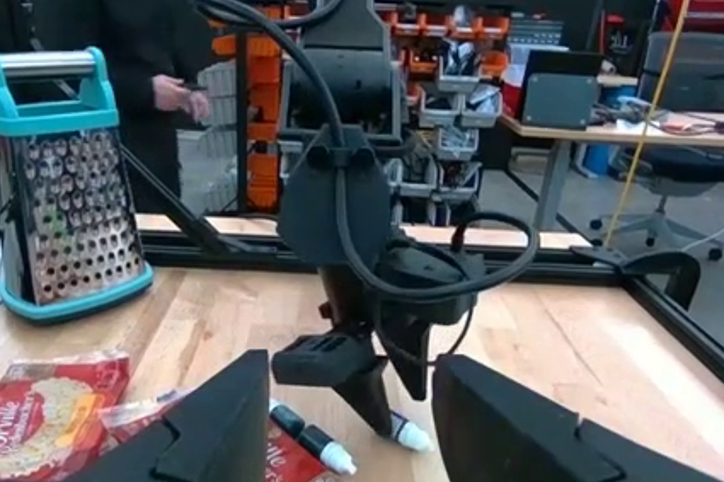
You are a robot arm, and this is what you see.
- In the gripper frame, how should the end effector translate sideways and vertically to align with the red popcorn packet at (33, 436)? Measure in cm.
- The gripper should go 20.3 centimeters to the left and 19.2 centimeters down.
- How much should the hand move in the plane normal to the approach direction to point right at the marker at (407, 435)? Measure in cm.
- To center the marker at (407, 435) on the tool axis, the gripper moves 7.5 centimeters to the right and 20.2 centimeters down.
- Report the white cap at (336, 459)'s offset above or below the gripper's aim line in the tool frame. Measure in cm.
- For the arm to point straight at the white cap at (336, 459), its up/down shift in the tool frame is 19.8 centimeters down.
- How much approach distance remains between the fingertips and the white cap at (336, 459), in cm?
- About 22.1 centimeters along the axis.
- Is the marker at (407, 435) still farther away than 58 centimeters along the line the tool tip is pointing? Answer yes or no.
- No
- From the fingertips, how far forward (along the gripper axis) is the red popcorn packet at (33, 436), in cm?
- 23.7 centimeters forward.
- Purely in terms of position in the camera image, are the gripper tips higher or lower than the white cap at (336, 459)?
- The gripper tips are higher in the camera image.
